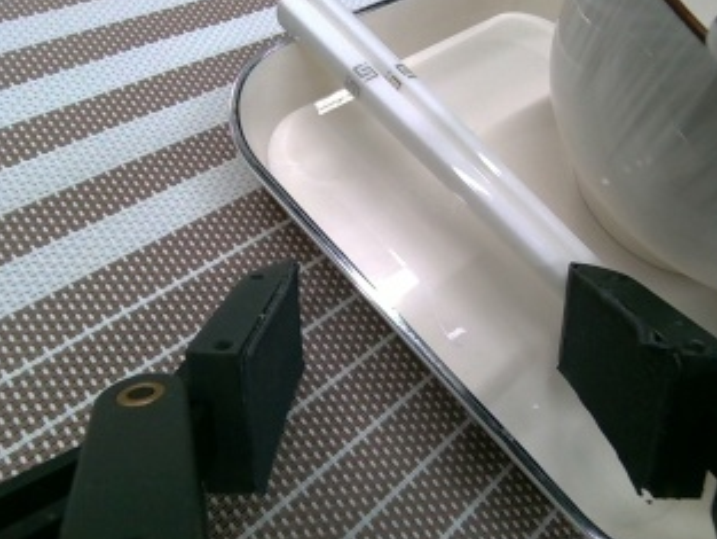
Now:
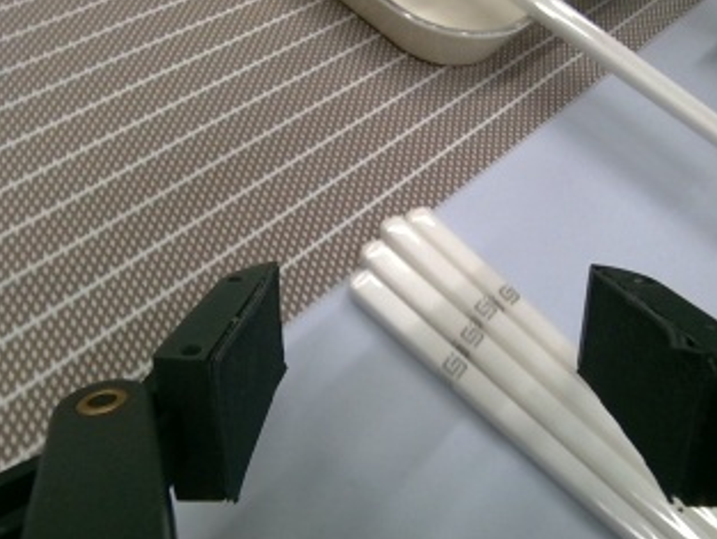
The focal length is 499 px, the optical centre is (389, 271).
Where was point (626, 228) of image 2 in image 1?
out of view
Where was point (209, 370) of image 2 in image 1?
on the gripper
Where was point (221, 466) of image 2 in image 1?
on the gripper
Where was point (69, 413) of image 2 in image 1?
on the gripper
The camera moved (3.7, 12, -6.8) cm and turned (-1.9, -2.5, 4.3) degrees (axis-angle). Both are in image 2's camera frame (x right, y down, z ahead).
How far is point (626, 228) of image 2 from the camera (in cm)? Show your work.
In image 1: out of view, so can't triangulate
Estimated depth: about 15.5 cm
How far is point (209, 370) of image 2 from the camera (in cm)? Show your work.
In image 1: it moves with the camera, so can't triangulate
Estimated depth: about 6.4 cm
